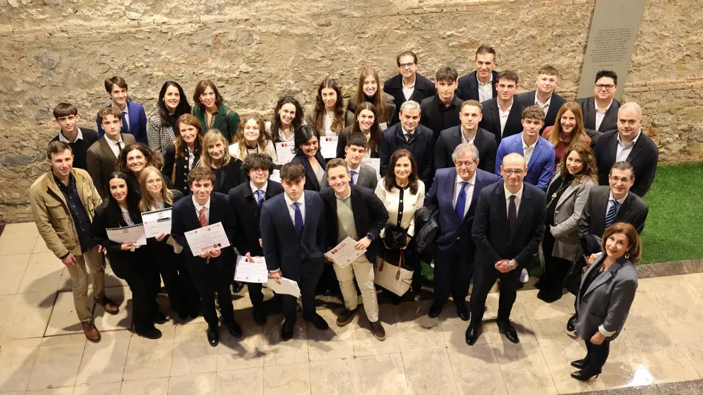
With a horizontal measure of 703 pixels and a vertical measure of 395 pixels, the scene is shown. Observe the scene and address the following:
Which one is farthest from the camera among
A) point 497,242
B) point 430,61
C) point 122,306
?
point 430,61

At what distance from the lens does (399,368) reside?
497 cm

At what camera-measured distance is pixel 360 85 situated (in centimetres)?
593

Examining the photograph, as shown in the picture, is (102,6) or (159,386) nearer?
(159,386)

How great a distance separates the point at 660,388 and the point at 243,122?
4.45m

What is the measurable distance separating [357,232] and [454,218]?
86 centimetres

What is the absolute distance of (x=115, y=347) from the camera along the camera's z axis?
525 centimetres

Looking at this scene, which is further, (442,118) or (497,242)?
(442,118)

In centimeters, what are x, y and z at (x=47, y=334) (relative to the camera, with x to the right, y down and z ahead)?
(-294, 132, 541)

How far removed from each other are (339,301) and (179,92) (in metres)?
2.75

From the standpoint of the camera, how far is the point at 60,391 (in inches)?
190

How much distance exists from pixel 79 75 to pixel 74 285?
8.65ft

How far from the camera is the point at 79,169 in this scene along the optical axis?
505 centimetres

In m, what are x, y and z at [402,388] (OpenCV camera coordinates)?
(0.43, 1.64, 4.79)

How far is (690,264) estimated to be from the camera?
602cm

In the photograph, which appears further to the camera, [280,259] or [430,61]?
[430,61]

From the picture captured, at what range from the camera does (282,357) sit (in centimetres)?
510

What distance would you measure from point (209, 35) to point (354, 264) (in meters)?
3.31

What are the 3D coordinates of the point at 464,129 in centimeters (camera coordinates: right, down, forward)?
(110, -66, 544)

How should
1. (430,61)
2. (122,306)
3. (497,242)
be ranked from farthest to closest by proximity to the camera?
(430,61)
(122,306)
(497,242)

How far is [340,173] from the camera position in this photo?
454 cm

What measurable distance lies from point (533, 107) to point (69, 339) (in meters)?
4.95

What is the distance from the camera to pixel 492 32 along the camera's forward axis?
6754 mm
